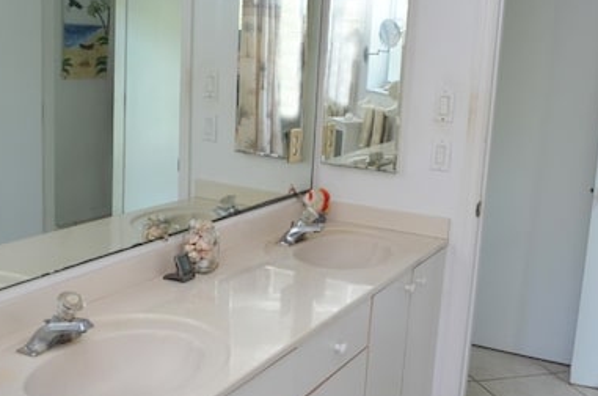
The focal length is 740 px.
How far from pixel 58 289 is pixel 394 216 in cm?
141

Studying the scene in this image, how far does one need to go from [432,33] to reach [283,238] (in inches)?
35.7

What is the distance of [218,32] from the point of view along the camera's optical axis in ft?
7.92

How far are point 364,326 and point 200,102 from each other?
2.88 ft

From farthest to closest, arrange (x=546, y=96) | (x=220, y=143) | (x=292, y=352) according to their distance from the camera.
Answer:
(x=546, y=96) → (x=220, y=143) → (x=292, y=352)

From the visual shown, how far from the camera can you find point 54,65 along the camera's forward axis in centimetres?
183

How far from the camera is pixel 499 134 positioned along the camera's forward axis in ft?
11.6

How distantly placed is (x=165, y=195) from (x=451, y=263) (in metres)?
1.12

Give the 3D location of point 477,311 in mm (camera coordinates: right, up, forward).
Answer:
(907, -575, 3750)

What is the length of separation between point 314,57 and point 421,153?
56cm

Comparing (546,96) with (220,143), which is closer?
(220,143)

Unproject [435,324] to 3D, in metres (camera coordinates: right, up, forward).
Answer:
(0.51, -0.47, 2.77)

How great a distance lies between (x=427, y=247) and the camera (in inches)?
102

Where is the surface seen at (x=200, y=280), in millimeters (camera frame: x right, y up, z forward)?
(-273, -227, 2047)

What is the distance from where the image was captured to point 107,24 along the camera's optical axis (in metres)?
1.90

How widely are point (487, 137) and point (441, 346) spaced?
81 centimetres

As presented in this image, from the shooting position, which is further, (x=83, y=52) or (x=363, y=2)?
(x=363, y=2)

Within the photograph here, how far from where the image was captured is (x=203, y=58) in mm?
2354

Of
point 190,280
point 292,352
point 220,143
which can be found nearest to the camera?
point 292,352

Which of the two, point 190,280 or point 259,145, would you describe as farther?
point 259,145

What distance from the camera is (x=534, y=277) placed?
360cm

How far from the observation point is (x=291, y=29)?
8.92 ft

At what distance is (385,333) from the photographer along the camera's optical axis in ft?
7.50
